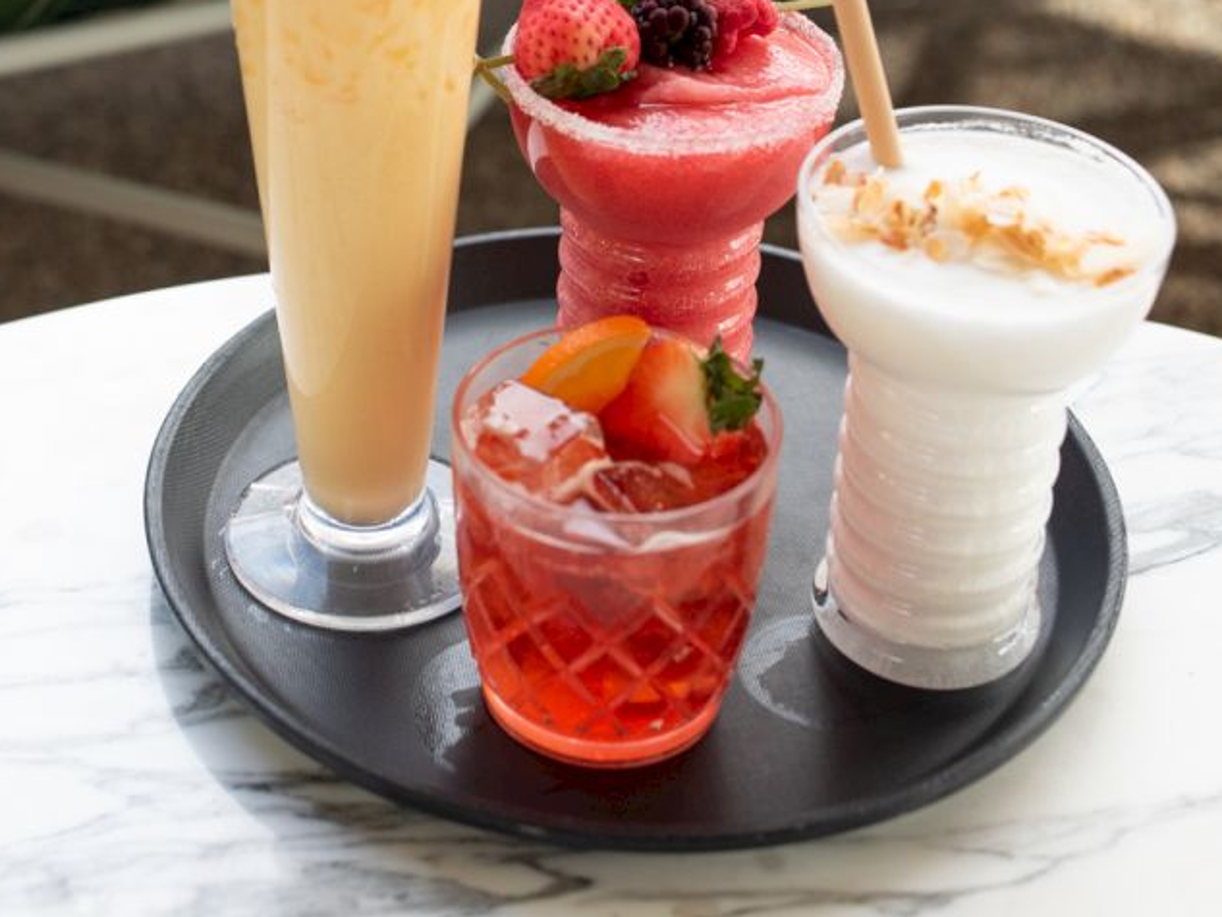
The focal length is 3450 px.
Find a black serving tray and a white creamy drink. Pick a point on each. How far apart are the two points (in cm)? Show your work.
Black serving tray: pixel (777, 688), depth ≈ 95.5 cm
White creamy drink: pixel (964, 367), depth ≈ 90.1 cm
Offset in the image plane ≈ 10.3 cm
Depth offset = 95.5 - 90.1 = 5.4 cm
Total distance = sqrt(offset in the image plane^2 + depth offset^2) = sqrt(10.3^2 + 5.4^2) = 11.6 cm
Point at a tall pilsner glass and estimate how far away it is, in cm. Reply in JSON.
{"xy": [358, 166], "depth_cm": 94.8}
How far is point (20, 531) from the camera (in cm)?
102.7
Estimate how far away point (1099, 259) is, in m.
0.897
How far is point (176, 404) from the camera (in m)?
1.059
